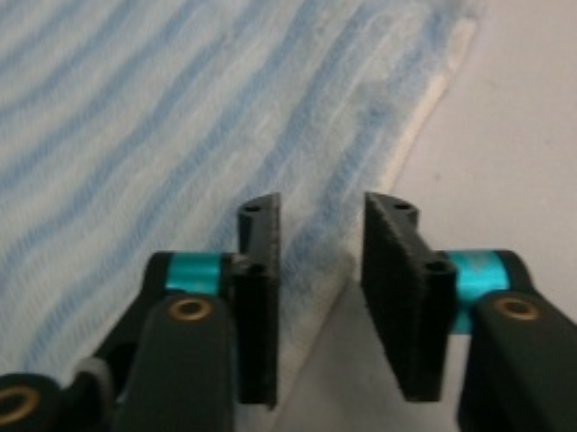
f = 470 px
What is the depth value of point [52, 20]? Roughly 5.9 in.
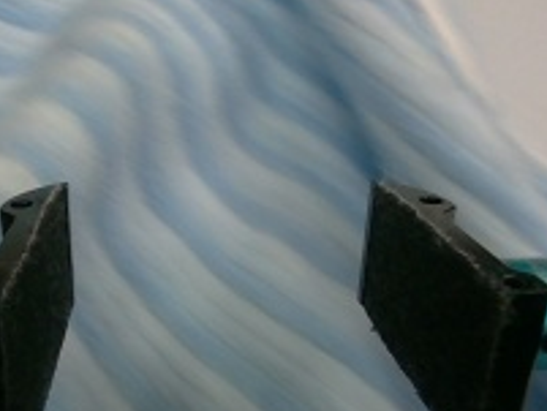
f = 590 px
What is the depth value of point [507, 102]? Roughly 8.1 in.
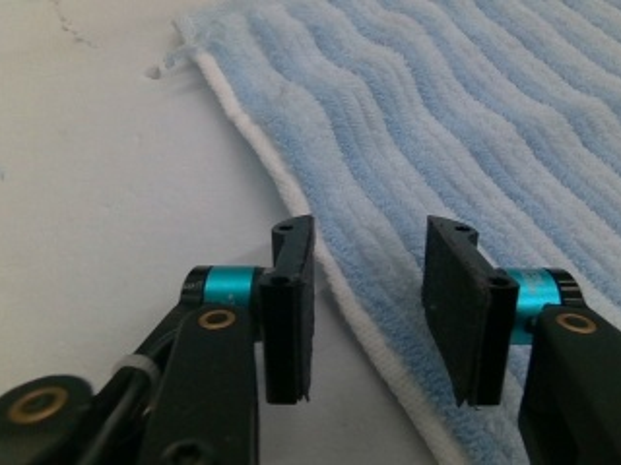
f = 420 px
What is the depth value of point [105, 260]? Roughly 4.5 in.
